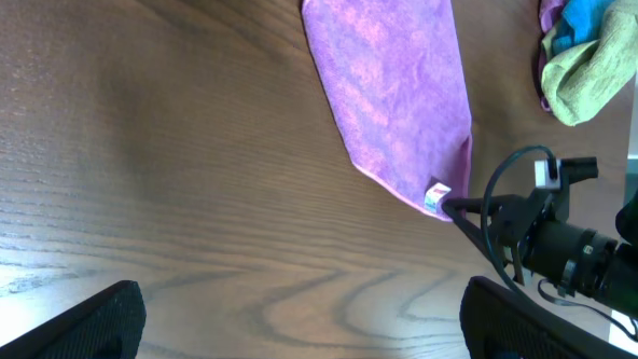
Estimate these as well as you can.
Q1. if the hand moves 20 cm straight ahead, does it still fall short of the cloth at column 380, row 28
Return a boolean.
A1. True

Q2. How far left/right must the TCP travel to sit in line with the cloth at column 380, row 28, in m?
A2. Around 0.087 m to the right.

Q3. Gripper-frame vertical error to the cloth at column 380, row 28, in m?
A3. Move the gripper 0.048 m up.

